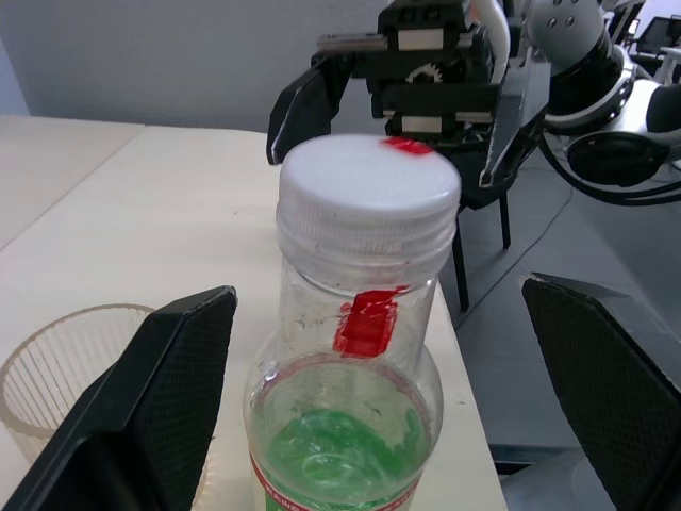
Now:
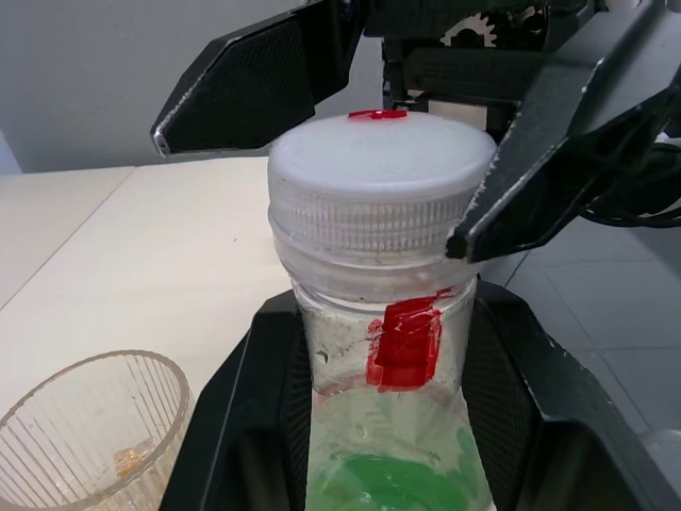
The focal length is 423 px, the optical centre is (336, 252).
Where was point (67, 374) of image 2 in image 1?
[73, 318]
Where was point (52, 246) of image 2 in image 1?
[57, 193]
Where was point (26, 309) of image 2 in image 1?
[27, 250]
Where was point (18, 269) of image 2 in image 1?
[22, 211]
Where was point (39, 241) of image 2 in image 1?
[44, 186]
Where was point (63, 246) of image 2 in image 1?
[67, 194]
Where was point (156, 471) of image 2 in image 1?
hidden
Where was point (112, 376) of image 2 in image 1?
[112, 325]
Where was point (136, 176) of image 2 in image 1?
[145, 134]
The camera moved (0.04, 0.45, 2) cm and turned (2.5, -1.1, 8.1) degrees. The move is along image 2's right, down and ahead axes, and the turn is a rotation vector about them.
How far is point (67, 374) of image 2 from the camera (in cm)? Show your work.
In image 1: (73, 318)
Lens distortion: small
Without the rotation = (73, 318) rotated by (-2.5, 1.1, -8.1) degrees = (95, 372)
Disparity in x = 95 - 67 = 28 px
Pixels from centre = 95 - 336 = -241 px
Depth = (focal length * move right - pixels from centre * move ahead) / disparity = (423 * 0.04 - (-241) * 2) / 28 = (16.92 - (-482)) / 28 = 498.92 / 28 = 17.8 cm
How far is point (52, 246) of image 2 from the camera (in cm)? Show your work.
In image 1: (57, 193)
Lens distortion: small
Without the rotation = (57, 193) rotated by (-2.5, 1.1, -8.1) degrees = (65, 251)
Disparity in x = 65 - 52 = 13 px
Pixels from centre = 65 - 336 = -271 px
Depth = (focal length * move right - pixels from centre * move ahead) / disparity = (423 * 0.04 - (-271) * 2) / 13 = (16.92 - (-542)) / 13 = 558.92 / 13 = 43.0 cm
